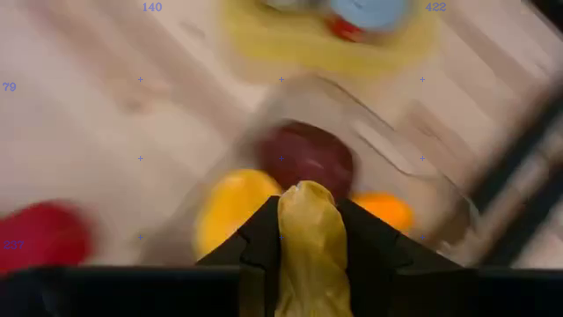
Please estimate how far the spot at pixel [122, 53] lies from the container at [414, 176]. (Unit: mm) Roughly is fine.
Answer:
323 mm.
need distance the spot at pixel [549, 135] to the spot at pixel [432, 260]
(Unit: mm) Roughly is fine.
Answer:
351 mm.
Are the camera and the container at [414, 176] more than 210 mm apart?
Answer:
Yep.
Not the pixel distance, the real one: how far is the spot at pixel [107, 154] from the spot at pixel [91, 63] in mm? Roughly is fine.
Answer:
92 mm.
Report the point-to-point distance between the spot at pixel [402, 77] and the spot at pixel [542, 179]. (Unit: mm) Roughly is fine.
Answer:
178 mm.
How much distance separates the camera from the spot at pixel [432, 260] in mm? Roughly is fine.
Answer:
60 mm.
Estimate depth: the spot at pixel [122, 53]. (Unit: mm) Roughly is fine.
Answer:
283 mm.
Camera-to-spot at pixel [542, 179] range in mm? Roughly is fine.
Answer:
292 mm.
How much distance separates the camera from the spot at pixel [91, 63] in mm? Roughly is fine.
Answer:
280 mm.
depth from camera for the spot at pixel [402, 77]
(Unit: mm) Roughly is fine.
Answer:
305 mm.
